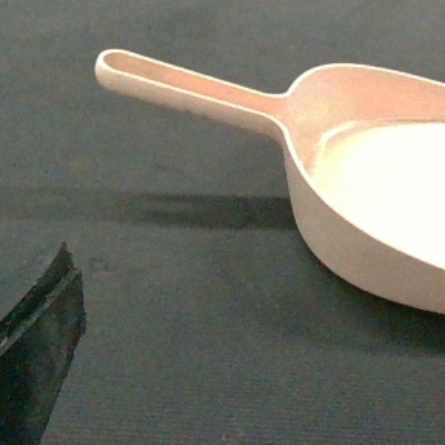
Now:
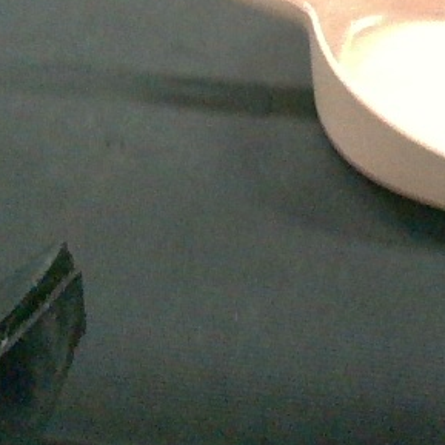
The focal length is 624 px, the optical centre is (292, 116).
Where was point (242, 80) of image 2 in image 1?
[221, 194]
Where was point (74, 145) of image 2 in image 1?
hidden
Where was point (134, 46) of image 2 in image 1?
[116, 166]
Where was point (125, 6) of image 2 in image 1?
[107, 128]
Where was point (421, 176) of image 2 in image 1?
[397, 279]
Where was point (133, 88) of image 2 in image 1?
[115, 208]
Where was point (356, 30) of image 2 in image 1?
[327, 139]
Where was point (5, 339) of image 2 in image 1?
on the gripper
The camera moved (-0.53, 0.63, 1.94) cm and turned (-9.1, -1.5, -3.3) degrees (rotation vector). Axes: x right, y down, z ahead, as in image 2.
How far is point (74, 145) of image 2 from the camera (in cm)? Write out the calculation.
Match in image 1: hidden, so can't triangulate
Depth by eye ≈ 35.9 cm
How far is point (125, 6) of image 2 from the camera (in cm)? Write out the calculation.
Match in image 1: (107, 128)
Lens distortion: small
With the camera's turn undone = (107, 128) rotated by (9.1, 1.5, 3.3) degrees = (125, 18)
Shift in y = 18 − 6 = 12 px
Pixels from centre = 18 − 116 = -98 px
Depth = (focal length × move down − pixels from centre × move ahead) ÷ shift = (624 × 0.63 − (-98) × 1.94) ÷ 12 = (393.12 − (-190.12)) ÷ 12 = 583.24 ÷ 12 = 48.6 cm
